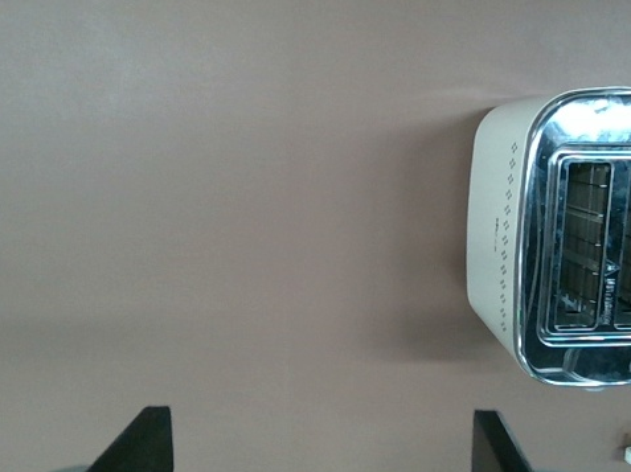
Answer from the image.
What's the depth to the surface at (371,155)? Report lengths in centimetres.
It's roughly 56.3 cm from the lens.
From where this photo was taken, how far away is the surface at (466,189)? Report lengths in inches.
That's 22.3 in.
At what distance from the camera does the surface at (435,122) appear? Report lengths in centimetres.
About 55.4 cm.
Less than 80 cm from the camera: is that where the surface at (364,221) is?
Yes
